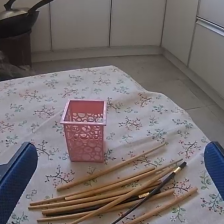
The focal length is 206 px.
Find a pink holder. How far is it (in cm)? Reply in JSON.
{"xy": [84, 131], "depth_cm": 34.0}
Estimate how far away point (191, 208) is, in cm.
29.3
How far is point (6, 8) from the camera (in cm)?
95.2
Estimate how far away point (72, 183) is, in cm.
32.8
